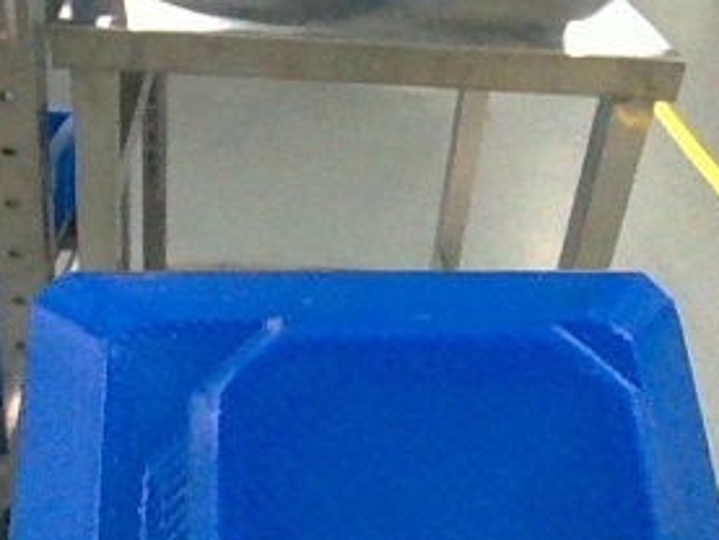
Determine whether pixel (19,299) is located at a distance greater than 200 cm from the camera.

No

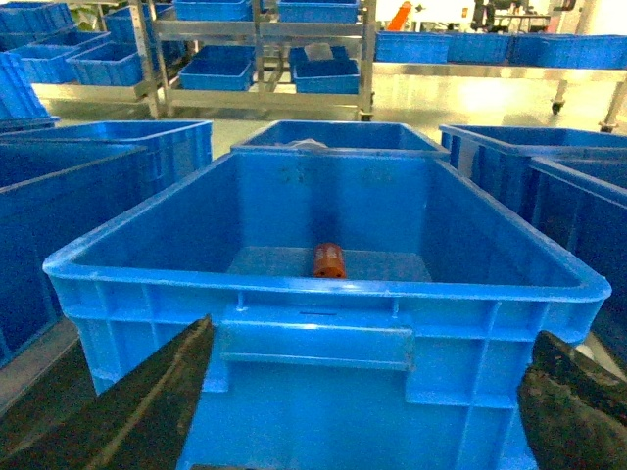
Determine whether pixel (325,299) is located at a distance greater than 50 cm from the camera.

No

